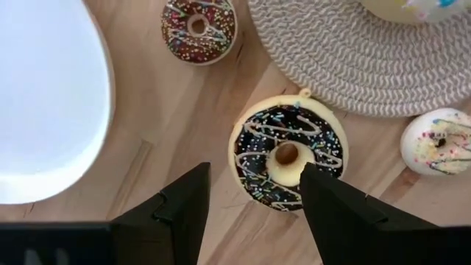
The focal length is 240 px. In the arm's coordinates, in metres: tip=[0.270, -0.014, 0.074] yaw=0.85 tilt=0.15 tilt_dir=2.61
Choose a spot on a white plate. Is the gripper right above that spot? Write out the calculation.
White plate: at (44, 96)
Spot straight below the gripper: (255, 150)
Offset right in the picture ~ -0.142 m
Offset up in the picture ~ 0.035 m
Picture right, in the arm's axes = (cos(yaw), sin(yaw)) = (cos(0.85), sin(0.85)) = (0.660, 0.751)
Picture up, in the arm's axes = (-sin(yaw), cos(yaw)) = (-0.751, 0.660)
Move = offset right * picture right + offset up * picture up = -0.142 * (0.660, 0.751) + 0.035 * (-0.751, 0.660) = (-0.120, -0.084) m
Target = tip + move = (0.270, -0.014) + (-0.120, -0.084) = (0.150, -0.098) m
Distance to move = sqrt((-0.120)**2 + (-0.084)**2) = 0.146 m
Lined up (within 0.02 m)? 0.146 >= 0.02, so no
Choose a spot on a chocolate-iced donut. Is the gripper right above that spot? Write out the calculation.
Chocolate-iced donut: at (289, 155)
Spot straight below the gripper: (255, 150)
Offset right in the picture ~ 0.025 m
Offset up in the picture ~ -0.009 m
Picture right, in the arm's axes = (cos(yaw), sin(yaw)) = (cos(0.85), sin(0.85)) = (0.660, 0.751)
Picture up, in the arm's axes = (-sin(yaw), cos(yaw)) = (-0.751, 0.660)
Move = offset right * picture right + offset up * picture up = 0.025 * (0.660, 0.751) + (-0.009) * (-0.751, 0.660) = (0.023, 0.013) m
Target = tip + move = (0.270, -0.014) + (0.023, 0.013) = (0.293, -0.001) m
Distance to move = sqrt(0.023**2 + 0.013**2) = 0.026 m
Lined up (within 0.02 m)? 0.026 >= 0.02, so no
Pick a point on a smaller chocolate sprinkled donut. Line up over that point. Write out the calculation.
Smaller chocolate sprinkled donut: at (199, 27)
Spot straight below the gripper: (255, 150)
Offset right in the picture ~ -0.035 m
Offset up in the picture ~ 0.076 m
Picture right, in the arm's axes = (cos(yaw), sin(yaw)) = (cos(0.85), sin(0.85)) = (0.660, 0.751)
Picture up, in the arm's axes = (-sin(yaw), cos(yaw)) = (-0.751, 0.660)
Move = offset right * picture right + offset up * picture up = -0.035 * (0.660, 0.751) + 0.076 * (-0.751, 0.660) = (-0.080, 0.024) m
Target = tip + move = (0.270, -0.014) + (-0.080, 0.024) = (0.190, 0.010) m
Distance to move = sqrt((-0.080)**2 + 0.024**2) = 0.084 m
Lined up to begin with (within 0.02 m)? 0.084 >= 0.02, so no
